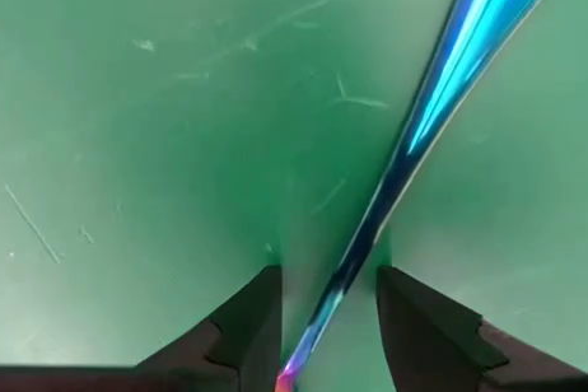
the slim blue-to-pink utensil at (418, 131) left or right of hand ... Right.
